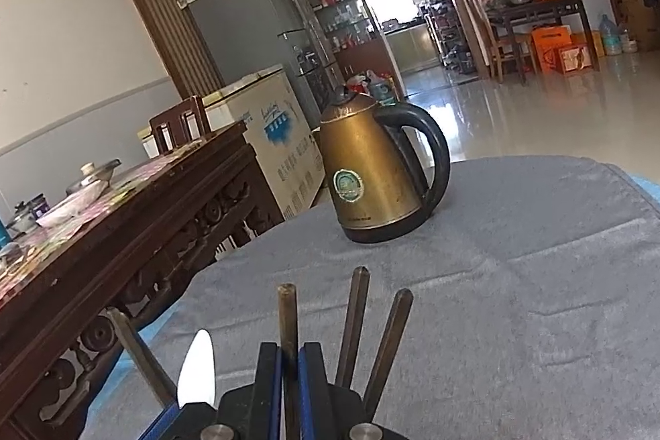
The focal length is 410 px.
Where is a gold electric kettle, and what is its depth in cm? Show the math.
Position in the image: (371, 176)
Edge pixels: (371, 96), (404, 234)
Apparent span = √((404 − 371)² + (234 − 96)²) = 142 px
True span ≈ 21.5 cm
Depth = focal length × true span / apparent span = 410 × 21.5 / 142 = 62.1 cm
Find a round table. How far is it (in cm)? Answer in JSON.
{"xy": [613, 344], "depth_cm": 27.8}
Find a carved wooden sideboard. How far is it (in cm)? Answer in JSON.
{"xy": [117, 270], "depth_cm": 65.8}
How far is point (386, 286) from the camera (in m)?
0.521
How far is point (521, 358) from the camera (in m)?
0.326
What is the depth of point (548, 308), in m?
0.358
